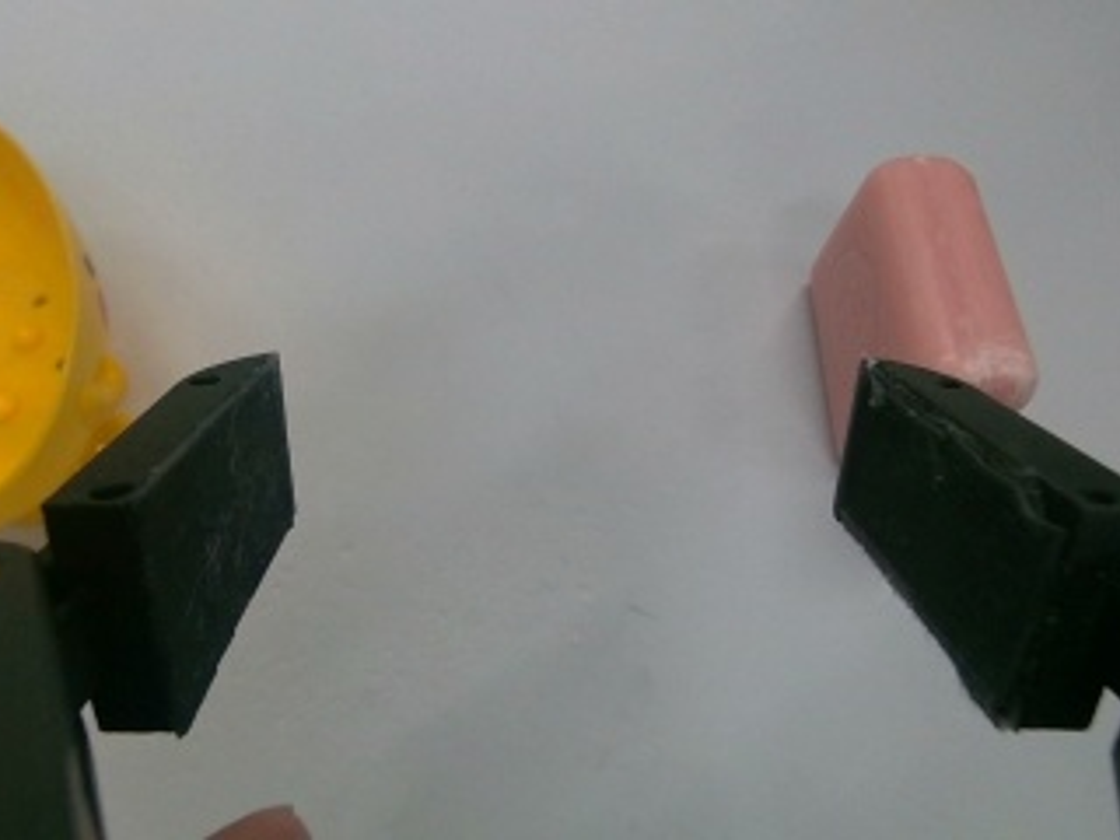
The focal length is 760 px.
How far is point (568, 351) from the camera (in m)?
0.231
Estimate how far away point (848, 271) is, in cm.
21.2
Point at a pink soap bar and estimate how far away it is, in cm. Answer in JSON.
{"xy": [911, 292], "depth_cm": 18.4}
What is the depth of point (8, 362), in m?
0.197
